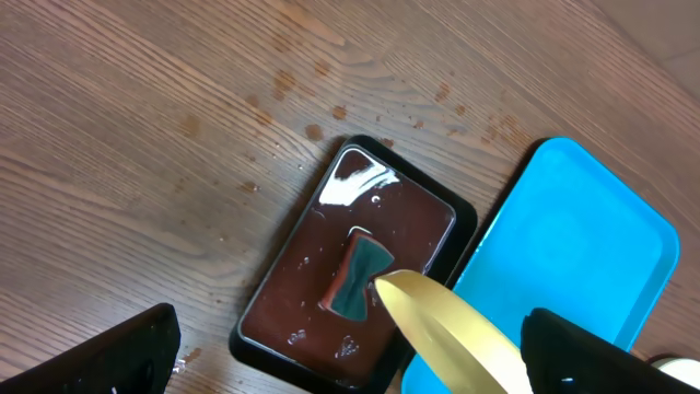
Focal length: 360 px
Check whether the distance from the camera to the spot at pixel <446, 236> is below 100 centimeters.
Yes.
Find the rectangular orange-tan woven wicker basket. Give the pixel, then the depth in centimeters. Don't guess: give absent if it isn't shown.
absent
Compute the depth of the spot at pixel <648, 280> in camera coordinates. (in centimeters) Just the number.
53.6
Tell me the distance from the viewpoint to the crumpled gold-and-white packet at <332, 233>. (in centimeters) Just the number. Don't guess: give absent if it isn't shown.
absent
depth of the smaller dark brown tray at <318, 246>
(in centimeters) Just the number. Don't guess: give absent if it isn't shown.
41.2
